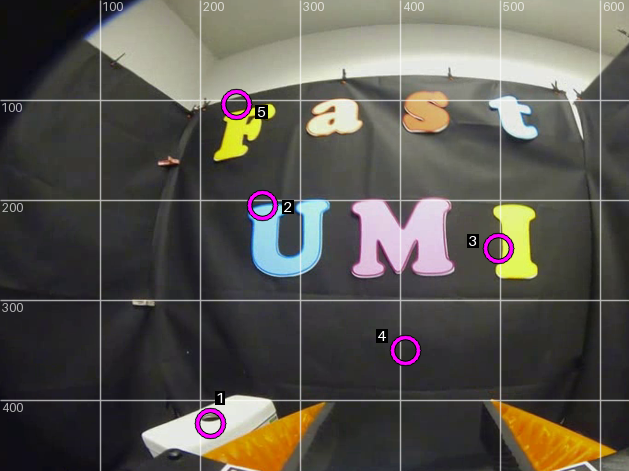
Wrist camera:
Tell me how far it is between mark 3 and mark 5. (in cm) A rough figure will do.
The real-world distance between mark 3 and mark 5 is approximately 175 centimetres.
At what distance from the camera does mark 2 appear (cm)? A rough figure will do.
In camera coordinates, mark 2 has a depth of 130 centimetres.
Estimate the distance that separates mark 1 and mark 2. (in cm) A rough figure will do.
The segment joining mark 1 and mark 2 has a length of 99 centimetres.
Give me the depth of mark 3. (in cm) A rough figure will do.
Mark 3 lies at roughly 91 centimetres from the camera.
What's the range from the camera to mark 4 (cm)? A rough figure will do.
Along the camera's viewing axis, mark 4 is 88 centimetres out.
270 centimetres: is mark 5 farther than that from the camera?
no
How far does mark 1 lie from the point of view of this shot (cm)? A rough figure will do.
The distance between the lens and mark 1 is 49 centimetres.
